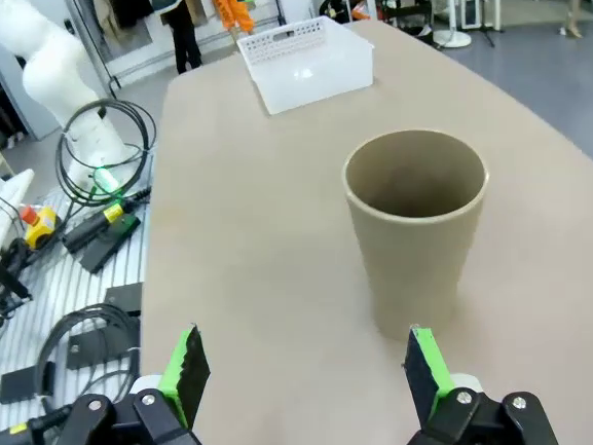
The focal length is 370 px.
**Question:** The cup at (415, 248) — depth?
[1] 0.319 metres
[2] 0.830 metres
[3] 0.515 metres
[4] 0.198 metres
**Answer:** 4

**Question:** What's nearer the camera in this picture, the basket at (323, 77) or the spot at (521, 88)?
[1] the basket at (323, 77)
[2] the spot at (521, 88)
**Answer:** 1

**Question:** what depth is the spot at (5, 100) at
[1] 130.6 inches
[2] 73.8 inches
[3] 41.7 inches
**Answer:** 1

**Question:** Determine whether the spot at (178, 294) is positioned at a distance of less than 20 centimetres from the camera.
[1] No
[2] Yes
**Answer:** 1

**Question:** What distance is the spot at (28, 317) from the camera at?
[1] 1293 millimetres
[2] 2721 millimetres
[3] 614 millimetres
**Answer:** 3

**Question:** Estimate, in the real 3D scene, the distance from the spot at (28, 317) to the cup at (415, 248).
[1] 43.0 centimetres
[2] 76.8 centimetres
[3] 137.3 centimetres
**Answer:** 2

